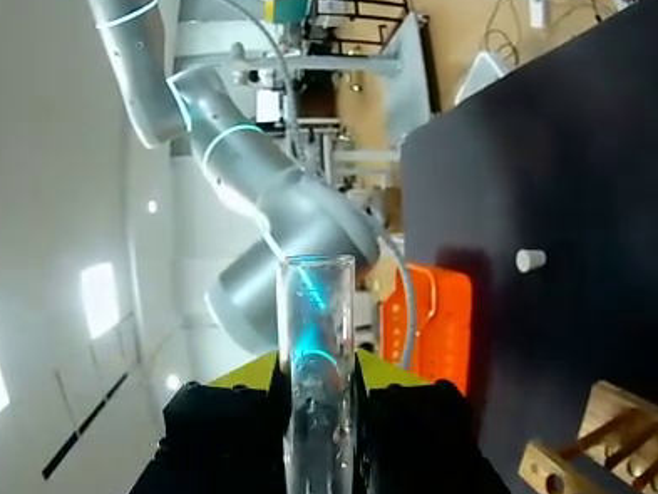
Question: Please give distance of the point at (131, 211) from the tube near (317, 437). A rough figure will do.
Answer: 388 centimetres

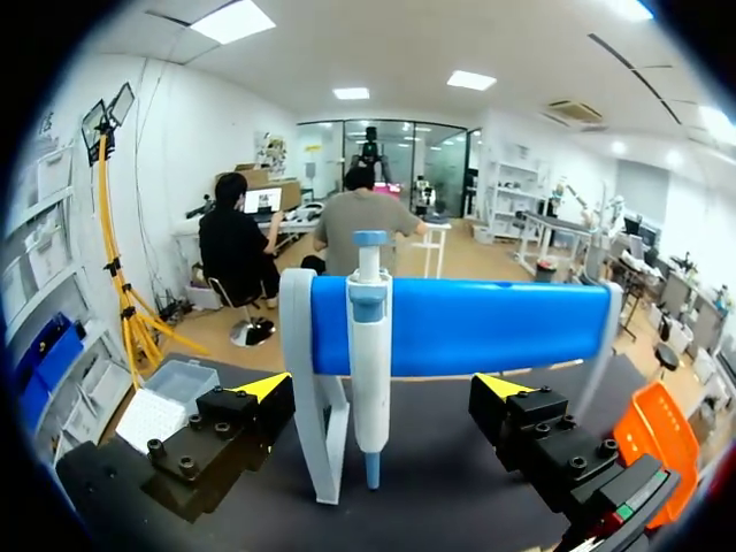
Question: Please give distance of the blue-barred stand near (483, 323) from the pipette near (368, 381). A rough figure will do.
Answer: 9 centimetres

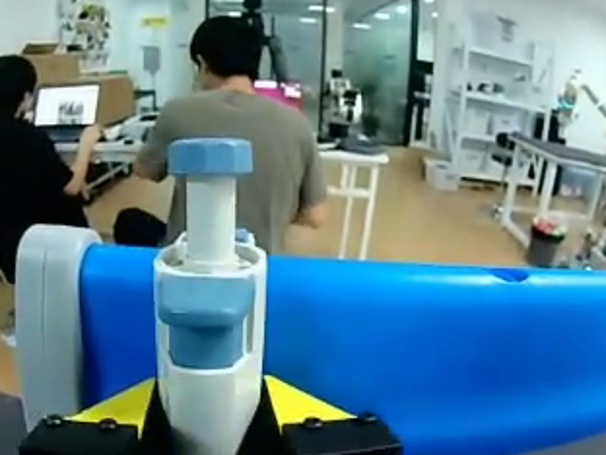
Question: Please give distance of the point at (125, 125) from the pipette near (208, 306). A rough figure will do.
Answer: 174 centimetres

